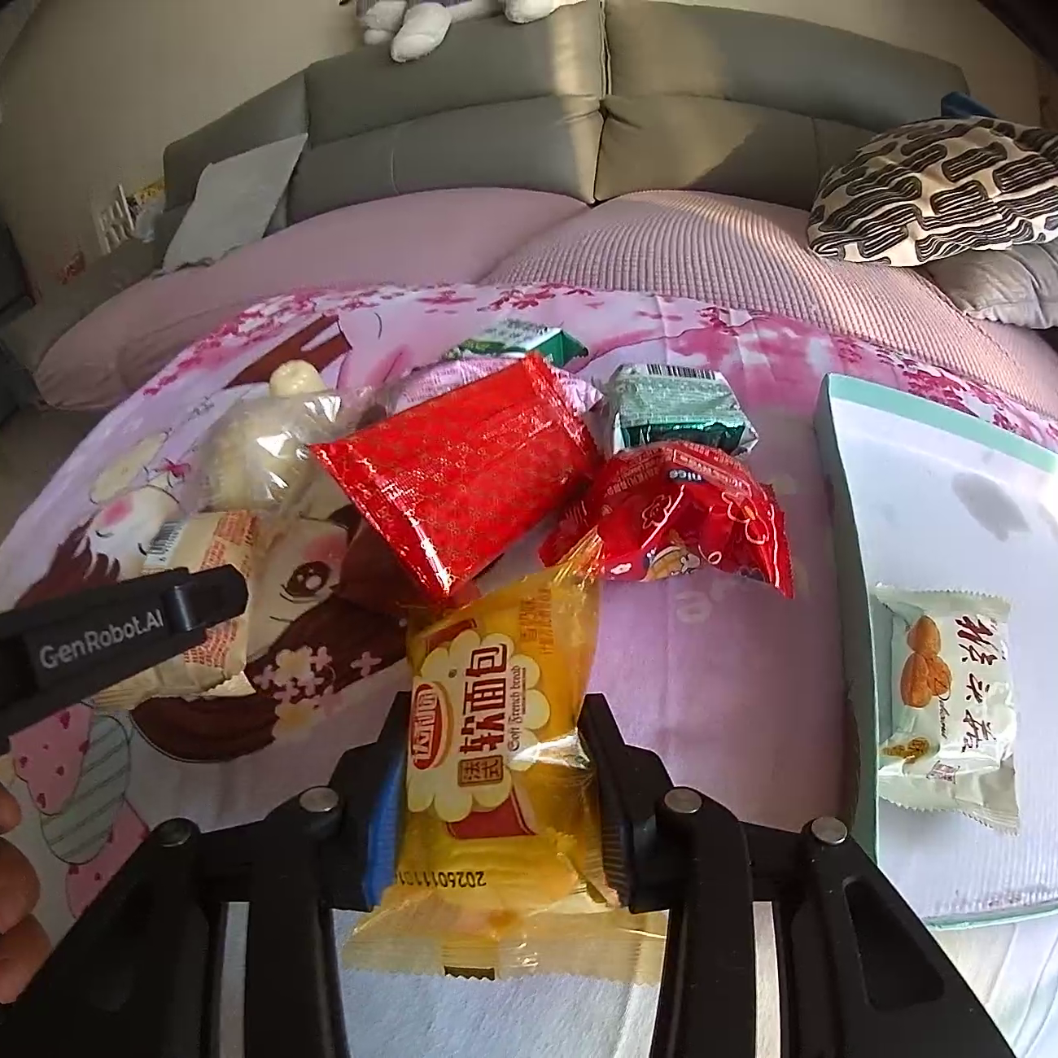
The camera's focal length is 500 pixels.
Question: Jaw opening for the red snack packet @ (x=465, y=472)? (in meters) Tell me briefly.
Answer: The width across the red snack packet @ (x=465, y=472) works out to 0.055 meters.

